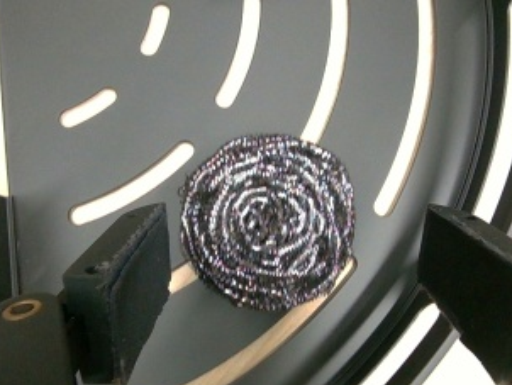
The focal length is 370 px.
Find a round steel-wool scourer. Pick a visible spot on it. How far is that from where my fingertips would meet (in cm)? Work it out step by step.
Where the fingertips would meet: at (294, 228), depth ≈ 11.4 cm
Round steel-wool scourer: at (268, 221), depth ≈ 11.0 cm
Ahead = object depth − fingertip depth = 11.0 − 11.4 = -0.4 cm
Right of the fingertips ≈ -0.8 cm
Down from the fingertips ≈ -0.2 cm
Total distance = √(ahead² + right² + down²) = √((-0.4)² + (-0.8)² + (-0.2)²) = 0.9 cm
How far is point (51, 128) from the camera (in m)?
0.154
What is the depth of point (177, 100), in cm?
15.9
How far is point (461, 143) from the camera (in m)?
0.161
